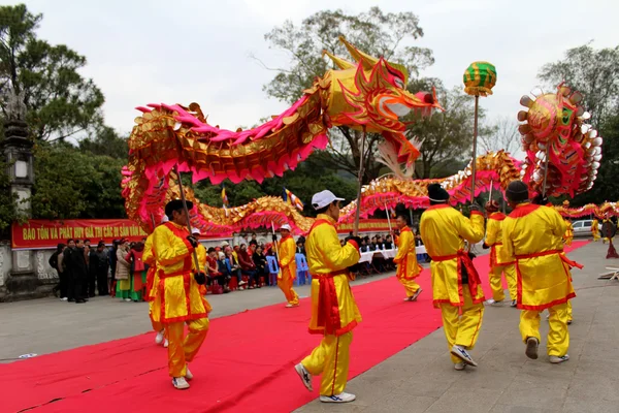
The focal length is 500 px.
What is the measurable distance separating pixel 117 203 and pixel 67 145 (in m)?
7.54

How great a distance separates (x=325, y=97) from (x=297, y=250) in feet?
31.5

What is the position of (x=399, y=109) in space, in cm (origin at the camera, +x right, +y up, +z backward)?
(81, 86, -444)

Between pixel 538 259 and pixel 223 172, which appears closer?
pixel 538 259

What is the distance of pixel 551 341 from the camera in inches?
166

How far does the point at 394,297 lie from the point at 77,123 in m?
18.0

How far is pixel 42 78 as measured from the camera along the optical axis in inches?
864

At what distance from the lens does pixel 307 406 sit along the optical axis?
11.6ft

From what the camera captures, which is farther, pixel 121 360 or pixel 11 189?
pixel 11 189

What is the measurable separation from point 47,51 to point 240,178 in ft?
72.0

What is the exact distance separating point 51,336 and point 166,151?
10.4 feet

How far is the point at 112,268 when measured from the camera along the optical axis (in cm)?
1110

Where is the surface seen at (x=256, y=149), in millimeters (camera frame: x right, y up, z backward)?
(-511, 551, -4773)

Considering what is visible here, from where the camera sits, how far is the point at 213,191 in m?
21.9

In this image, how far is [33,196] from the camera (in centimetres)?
1098

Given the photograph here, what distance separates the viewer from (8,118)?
1131 cm

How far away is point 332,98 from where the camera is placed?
14.5ft

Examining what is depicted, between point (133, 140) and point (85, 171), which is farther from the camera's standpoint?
point (85, 171)

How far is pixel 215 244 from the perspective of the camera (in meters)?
14.9

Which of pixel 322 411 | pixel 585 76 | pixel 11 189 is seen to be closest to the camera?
pixel 322 411

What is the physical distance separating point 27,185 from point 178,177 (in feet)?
24.6

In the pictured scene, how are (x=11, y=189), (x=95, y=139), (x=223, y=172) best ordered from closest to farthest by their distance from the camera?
1. (x=223, y=172)
2. (x=11, y=189)
3. (x=95, y=139)

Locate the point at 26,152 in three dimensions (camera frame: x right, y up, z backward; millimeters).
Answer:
(-6272, 1200, -10992)
